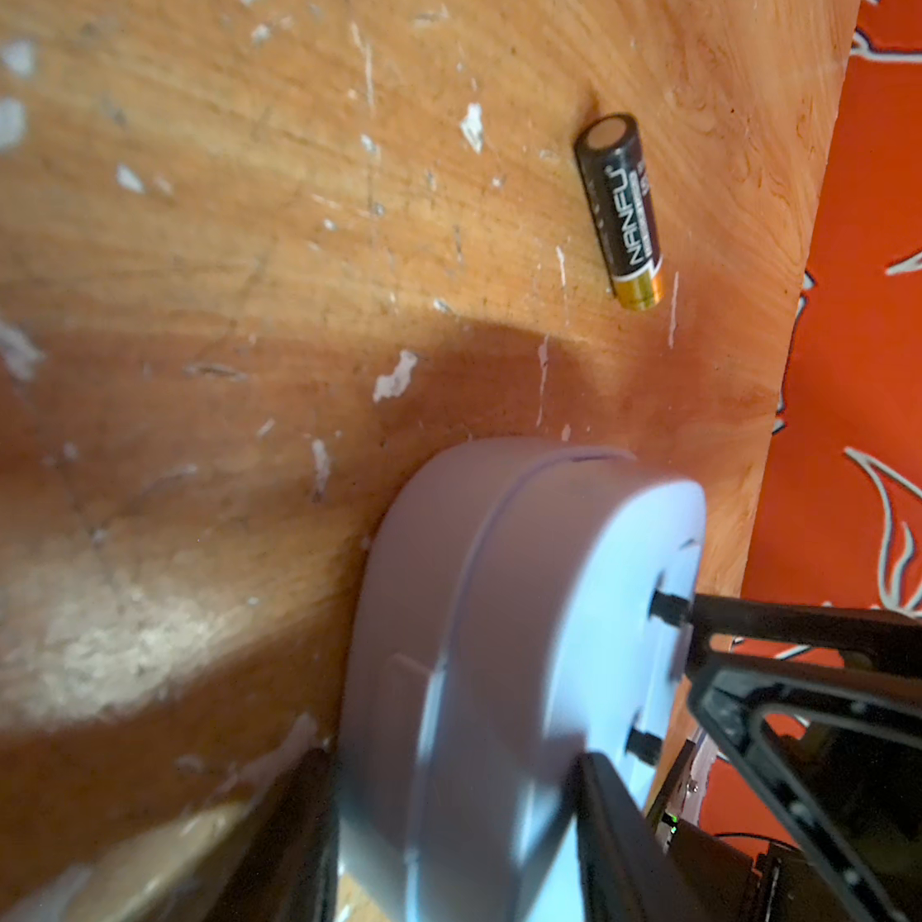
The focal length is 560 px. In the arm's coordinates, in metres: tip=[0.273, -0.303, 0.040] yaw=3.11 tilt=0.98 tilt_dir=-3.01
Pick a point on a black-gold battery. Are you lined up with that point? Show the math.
Black-gold battery: at (612, 167)
Where the gripper would land, going straight down: (471, 780)
Error right in the picture ~ 0.073 m
Error up in the picture ~ 0.098 m
Picture right, in the arm's axes = (cos(yaw), sin(yaw)) = (cos(3.11), sin(3.11)) = (-1.000, 0.032)
Picture up, in the arm's axes = (-sin(yaw), cos(yaw)) = (-0.032, -1.000)
Move = error right * picture right + error up * picture up = 0.073 * (-1.000, 0.032) + 0.098 * (-0.032, -1.000) = (-0.076, -0.096) m
New position = tip + move = (0.273, -0.303) + (-0.076, -0.096) = (0.197, -0.399) m
Length of the move = sqrt((-0.076)**2 + (-0.096)**2) = 0.122 m
Lined up (within 0.02 m)? 0.122 >= 0.02, so no
